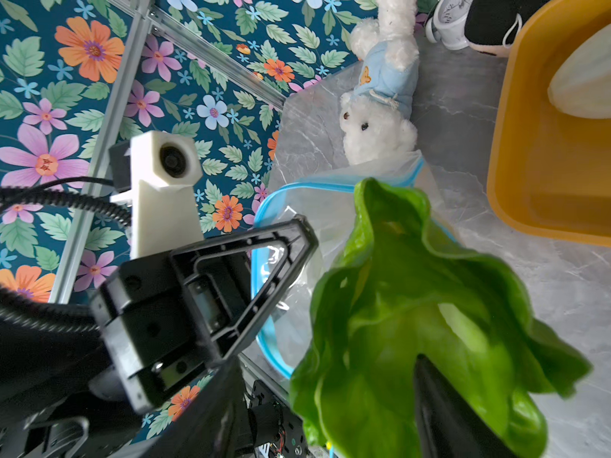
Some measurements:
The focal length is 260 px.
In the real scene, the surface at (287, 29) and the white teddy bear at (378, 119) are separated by 35.6 centimetres, point to point.
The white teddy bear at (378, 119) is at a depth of 39.1 centimetres.
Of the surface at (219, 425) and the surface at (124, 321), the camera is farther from the surface at (124, 321).
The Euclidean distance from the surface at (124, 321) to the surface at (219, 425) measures 7.6 centimetres.
